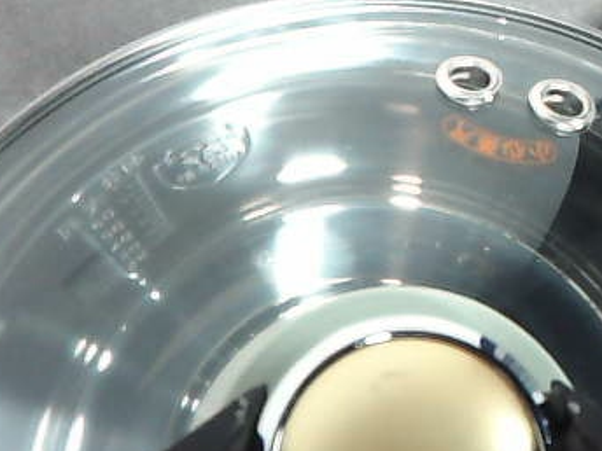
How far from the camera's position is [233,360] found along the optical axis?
0.137m

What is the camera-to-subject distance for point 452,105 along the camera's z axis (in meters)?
0.167

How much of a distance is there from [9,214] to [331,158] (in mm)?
63

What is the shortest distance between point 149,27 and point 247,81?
21.5 centimetres

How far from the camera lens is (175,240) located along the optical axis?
16.9 centimetres

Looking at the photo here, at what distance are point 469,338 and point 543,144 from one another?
0.074 metres

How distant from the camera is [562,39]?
16.8cm

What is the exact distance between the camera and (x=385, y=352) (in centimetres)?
10.8

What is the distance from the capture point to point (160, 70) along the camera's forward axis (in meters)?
0.164

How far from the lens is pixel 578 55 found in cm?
16.7

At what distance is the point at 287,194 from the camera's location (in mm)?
172

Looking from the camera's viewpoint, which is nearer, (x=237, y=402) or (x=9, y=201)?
(x=237, y=402)

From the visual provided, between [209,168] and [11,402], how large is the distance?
58 mm

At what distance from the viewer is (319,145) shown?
170mm

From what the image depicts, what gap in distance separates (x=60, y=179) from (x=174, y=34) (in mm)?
36

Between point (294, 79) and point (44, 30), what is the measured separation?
235mm

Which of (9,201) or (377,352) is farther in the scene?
(9,201)

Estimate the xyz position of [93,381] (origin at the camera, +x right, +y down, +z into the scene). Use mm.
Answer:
(-41, 32, 166)

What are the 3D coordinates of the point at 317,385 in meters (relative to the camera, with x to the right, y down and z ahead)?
(0.002, 0.022, 0.108)

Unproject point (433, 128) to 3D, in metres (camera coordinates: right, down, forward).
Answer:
(0.028, -0.021, 0.169)

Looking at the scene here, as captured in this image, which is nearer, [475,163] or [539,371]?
[539,371]
